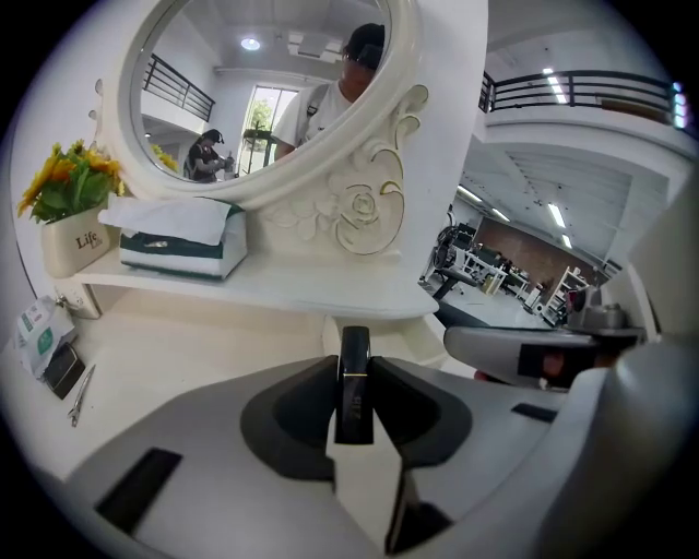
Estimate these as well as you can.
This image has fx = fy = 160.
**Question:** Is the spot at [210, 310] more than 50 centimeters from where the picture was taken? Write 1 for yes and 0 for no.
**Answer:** 0

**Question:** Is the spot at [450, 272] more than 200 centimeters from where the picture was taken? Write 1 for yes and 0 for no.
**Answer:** 0

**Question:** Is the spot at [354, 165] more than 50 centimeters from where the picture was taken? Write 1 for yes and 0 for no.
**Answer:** 0

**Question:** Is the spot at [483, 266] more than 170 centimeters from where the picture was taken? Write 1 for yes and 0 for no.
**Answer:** 1

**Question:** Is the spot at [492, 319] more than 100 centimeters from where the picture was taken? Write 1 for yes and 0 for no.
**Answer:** 1

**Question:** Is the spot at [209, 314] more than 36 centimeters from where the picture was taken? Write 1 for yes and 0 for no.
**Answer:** 0

